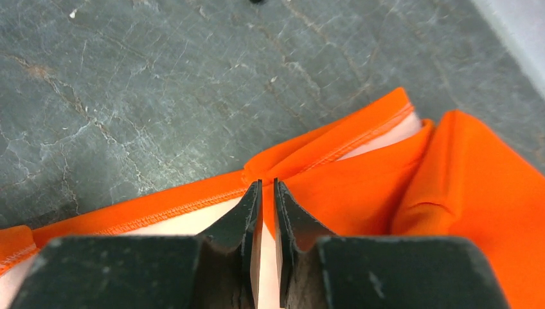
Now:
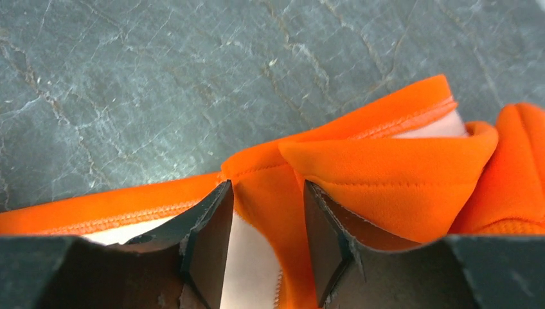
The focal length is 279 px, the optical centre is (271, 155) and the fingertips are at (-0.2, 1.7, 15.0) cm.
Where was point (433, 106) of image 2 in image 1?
[394, 115]
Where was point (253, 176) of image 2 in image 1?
[269, 172]
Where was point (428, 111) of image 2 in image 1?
[390, 120]
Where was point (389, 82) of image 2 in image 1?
[367, 88]
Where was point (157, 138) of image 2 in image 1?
[188, 148]
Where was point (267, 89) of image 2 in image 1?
[271, 102]
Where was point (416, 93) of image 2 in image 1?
[381, 106]
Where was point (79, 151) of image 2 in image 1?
[127, 164]
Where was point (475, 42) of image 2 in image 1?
[432, 50]
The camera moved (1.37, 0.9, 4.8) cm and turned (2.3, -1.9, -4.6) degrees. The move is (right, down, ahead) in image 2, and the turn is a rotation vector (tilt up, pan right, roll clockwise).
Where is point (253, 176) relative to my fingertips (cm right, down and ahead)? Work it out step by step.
Match in image 1: (269, 172)
Lens distortion: small
Without the rotation = (269, 172) rotated by (-2.3, 1.9, 4.6) degrees = (276, 183)
Parallax in x = 276 − 253 = 23 px
Pixels from centre = 276 − 271 = 5 px
Depth = (focal length × move right − pixels from centre × move ahead) / parallax = (279 × 1.37 − 5 × 4.8) / 23 = (382.23 − 24) / 23 = 358.23 / 23 = 15.6 cm
Right of the camera = (x − centre x) × depth / focal length = (253 − 271) × 15.6 / 279 = -1.0 cm
Down from the camera = (y − centre y) × depth / focal length = (176 − 155) × 15.6 / 279 = 1.2 cm
Offset = (right, down, depth) − fingertips = (-1.0, 1.2, 15.6) − (-0.2, 1.7, 15.0) = (-0.8, -0.5, 0.6) cm
Between the fingers? maybe
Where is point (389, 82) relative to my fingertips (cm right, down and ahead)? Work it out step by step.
Match in image 1: (367, 88)
Lens distortion: small
Without the rotation = (367, 88) rotated by (-2.3, 1.9, 4.6) degrees = (381, 107)
Parallax in y = 107 − 82 = 25 px
Pixels from centre = 107 − 155 = -48 px
Depth = (focal length × move down − pixels from centre × move ahead) / parallax = (279 × 0.9 − (-48) × 4.8) / 25 = (251.1 − (-230.4)) / 25 = 481.5 / 25 = 19.3 cm
Right of the camera = (x − centre x) × depth / focal length = (389 − 271) × 19.3 / 279 = 8.2 cm
Down from the camera = (y − centre y) × depth / focal length = (82 − 155) × 19.3 / 279 = -5.0 cm
Offset = (right, down, depth) − fingertips = (8.2, -5.0, 19.3) − (-0.2, 1.7, 15.0) = (8.4, -6.7, 4.3) cm
Between the fingers? no
